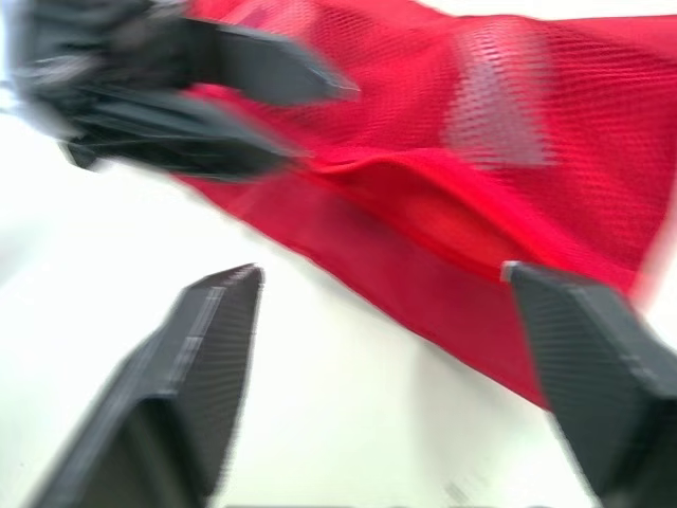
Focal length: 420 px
**Estimate the camera's range to the spot at (280, 230). [centimeters] Answer in a sentence.**
Its depth is about 20.1 cm.

**Estimate the camera's range to the spot at (153, 110). [centimeters] Answer in a sentence.**
Its depth is about 14.2 cm.

**Estimate the camera's range to the spot at (306, 269). [centimeters] Answer in a sentence.**
Its depth is about 18.4 cm.

**Estimate the camera's range to the spot at (86, 100). [centimeters] Answer in a sentence.**
Its depth is about 14.8 cm.

**Estimate the camera's range to the spot at (292, 261). [centimeters] Answer in a sentence.**
Its depth is about 18.9 cm.

**Estimate the camera's range to the spot at (248, 174). [centimeters] Answer in a sentence.**
Its depth is about 14.7 cm.

**Check whether the distance from the camera to the spot at (510, 466) is below 20 cm.**
yes

